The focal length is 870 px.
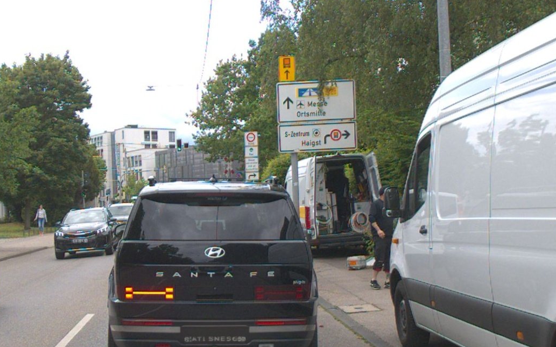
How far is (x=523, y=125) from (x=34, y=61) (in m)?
56.2

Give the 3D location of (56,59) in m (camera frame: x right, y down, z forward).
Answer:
(-15.59, -7.66, 60.49)

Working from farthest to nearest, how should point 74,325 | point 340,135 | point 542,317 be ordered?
1. point 340,135
2. point 74,325
3. point 542,317

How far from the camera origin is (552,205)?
17.4 ft

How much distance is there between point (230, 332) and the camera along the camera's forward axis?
7010mm

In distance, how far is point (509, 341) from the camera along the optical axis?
6.15 metres

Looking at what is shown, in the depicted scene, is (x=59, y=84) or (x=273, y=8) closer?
(x=273, y=8)

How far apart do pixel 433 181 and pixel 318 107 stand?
578 inches

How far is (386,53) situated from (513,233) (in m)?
13.8

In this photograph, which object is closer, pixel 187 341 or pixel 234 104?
pixel 187 341

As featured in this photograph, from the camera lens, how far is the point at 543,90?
5.61 metres

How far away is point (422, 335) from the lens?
8.86 metres

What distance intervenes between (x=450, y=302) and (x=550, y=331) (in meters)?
1.94

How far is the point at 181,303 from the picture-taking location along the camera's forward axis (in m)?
6.95

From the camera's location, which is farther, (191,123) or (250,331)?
(191,123)

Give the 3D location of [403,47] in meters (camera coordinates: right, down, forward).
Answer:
(2.76, -2.64, 19.48)

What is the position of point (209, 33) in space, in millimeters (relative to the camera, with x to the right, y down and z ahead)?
(-1991, -3861, 25081)

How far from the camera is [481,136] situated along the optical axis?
6710 mm

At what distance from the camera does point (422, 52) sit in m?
19.4

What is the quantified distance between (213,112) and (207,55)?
3395cm

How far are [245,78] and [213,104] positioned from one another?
114 inches

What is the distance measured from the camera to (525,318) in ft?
19.2

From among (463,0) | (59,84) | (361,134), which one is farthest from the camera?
(59,84)
